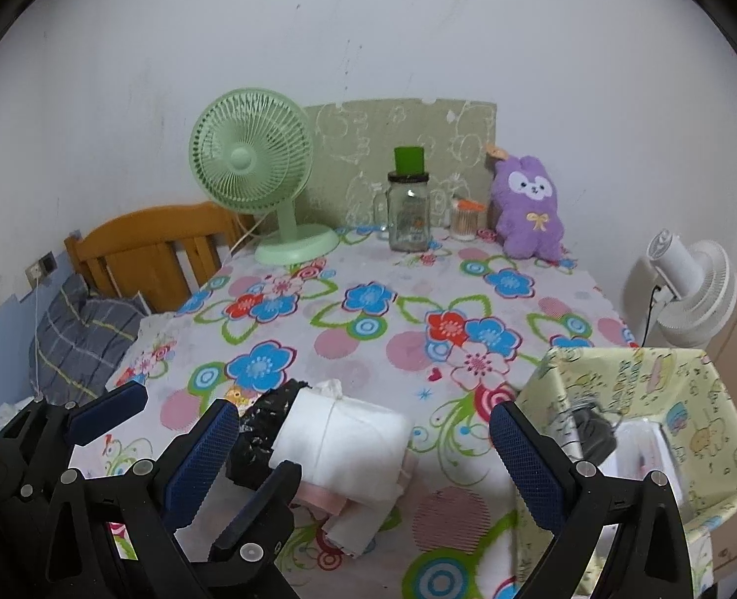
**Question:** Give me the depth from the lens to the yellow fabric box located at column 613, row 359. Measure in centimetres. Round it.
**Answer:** About 16 centimetres from the camera.

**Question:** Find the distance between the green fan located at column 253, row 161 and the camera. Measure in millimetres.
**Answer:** 392 millimetres or so.

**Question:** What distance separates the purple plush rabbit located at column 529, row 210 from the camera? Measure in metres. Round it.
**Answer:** Somewhere near 0.47 metres.

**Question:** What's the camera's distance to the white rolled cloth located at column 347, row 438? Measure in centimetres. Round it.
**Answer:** Somewhere near 18 centimetres.

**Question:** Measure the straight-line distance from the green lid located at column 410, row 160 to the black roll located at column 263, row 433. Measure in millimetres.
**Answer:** My estimate is 440 millimetres.

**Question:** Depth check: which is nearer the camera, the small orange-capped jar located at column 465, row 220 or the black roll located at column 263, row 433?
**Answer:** Should be the black roll.

